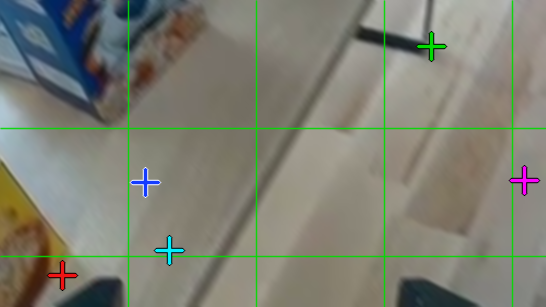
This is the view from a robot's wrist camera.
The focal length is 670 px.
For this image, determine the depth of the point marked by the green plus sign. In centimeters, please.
Approximately 49.0 centimeters
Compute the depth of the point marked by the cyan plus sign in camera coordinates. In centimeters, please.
Approximately 24.9 centimeters
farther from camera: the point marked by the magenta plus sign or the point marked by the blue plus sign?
The point marked by the magenta plus sign
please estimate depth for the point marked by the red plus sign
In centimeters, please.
Approximately 24.6 centimeters
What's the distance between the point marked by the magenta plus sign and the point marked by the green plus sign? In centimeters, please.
Approximately 12.3 centimeters
